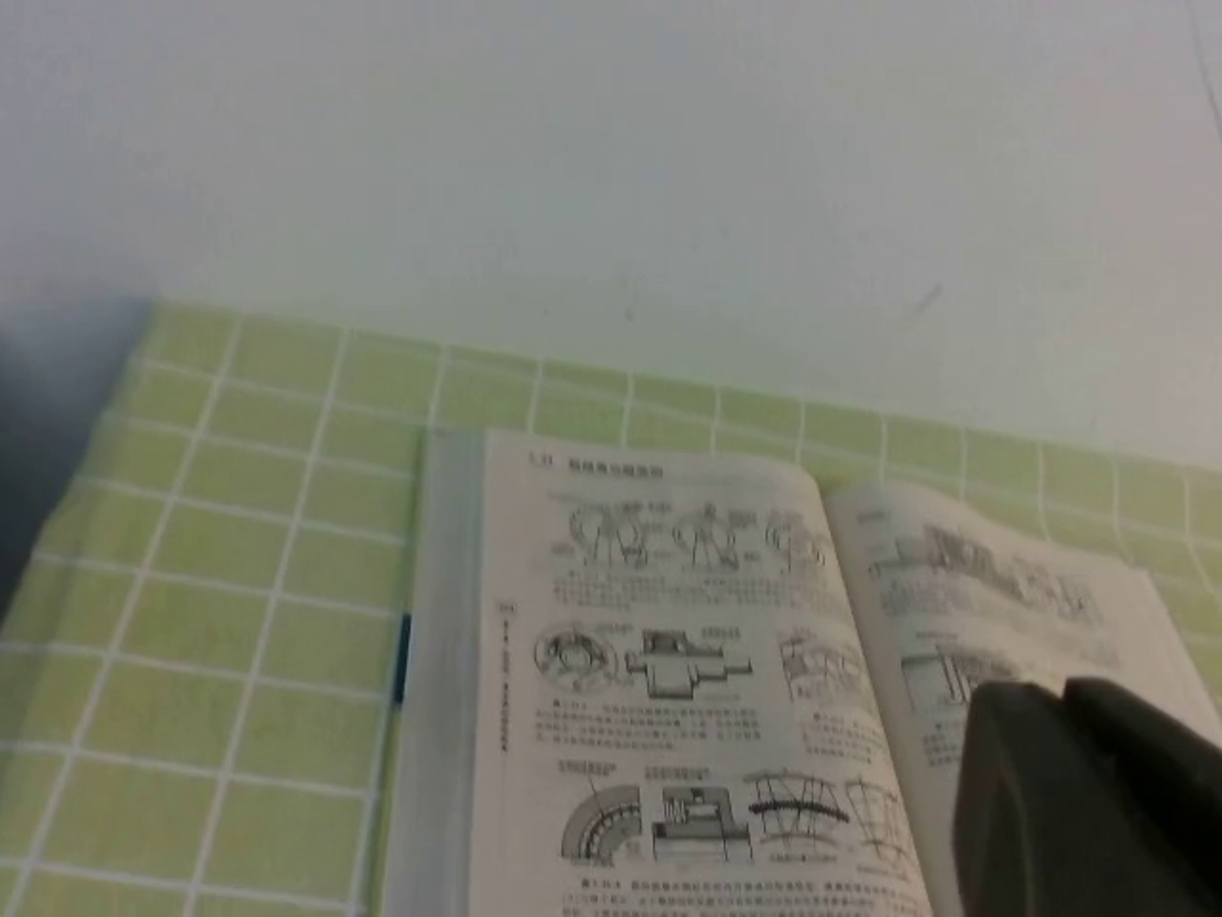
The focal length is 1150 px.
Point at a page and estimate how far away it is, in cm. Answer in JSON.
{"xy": [684, 759], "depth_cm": 43.2}
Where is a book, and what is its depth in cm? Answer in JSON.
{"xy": [697, 669], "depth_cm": 46.4}
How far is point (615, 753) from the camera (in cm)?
42.9
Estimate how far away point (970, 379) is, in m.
0.643
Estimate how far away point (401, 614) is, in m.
0.472
